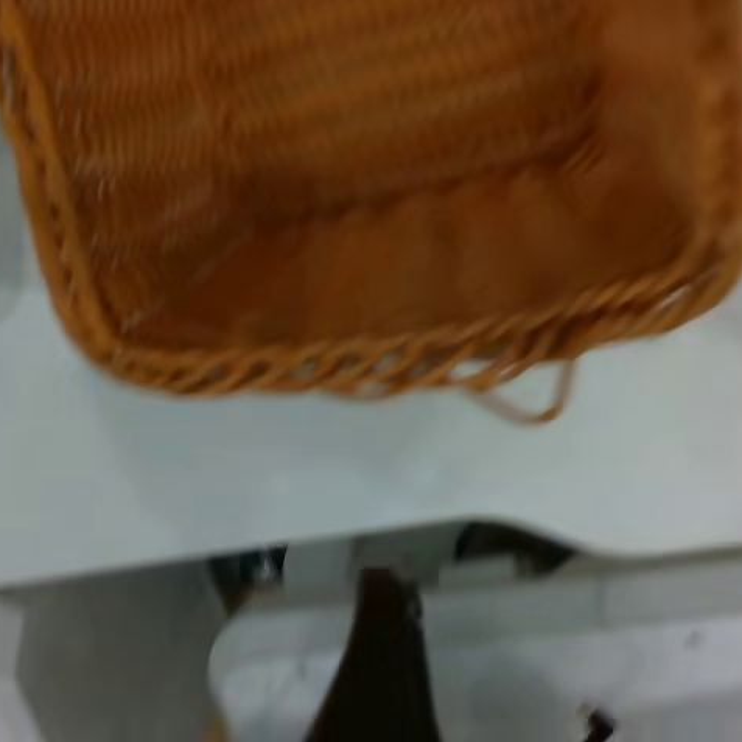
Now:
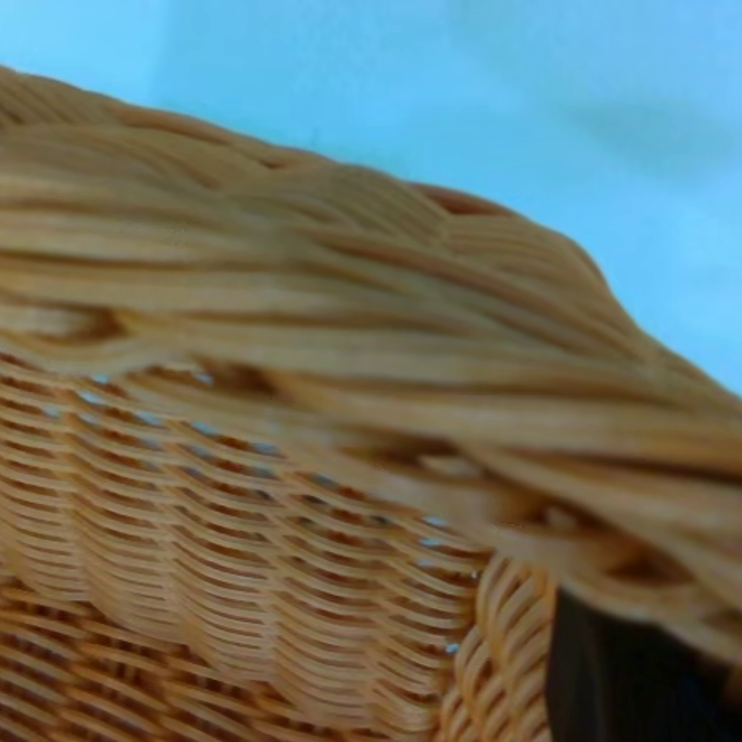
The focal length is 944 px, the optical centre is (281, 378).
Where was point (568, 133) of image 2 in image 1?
out of view
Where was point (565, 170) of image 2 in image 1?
out of view
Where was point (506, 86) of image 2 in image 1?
out of view
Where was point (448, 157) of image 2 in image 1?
out of view
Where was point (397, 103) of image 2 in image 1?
out of view
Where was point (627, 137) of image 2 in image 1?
out of view
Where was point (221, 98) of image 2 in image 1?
out of view
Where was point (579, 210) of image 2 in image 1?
out of view
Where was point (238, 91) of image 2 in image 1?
out of view
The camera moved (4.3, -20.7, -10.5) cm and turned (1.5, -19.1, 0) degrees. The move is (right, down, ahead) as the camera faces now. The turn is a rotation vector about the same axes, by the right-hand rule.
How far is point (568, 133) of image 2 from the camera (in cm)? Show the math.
Match in image 1: out of view, so can't triangulate
Estimated depth ~ 31.3 cm
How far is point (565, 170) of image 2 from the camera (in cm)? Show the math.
Match in image 1: out of view, so can't triangulate
Estimated depth ~ 31.7 cm
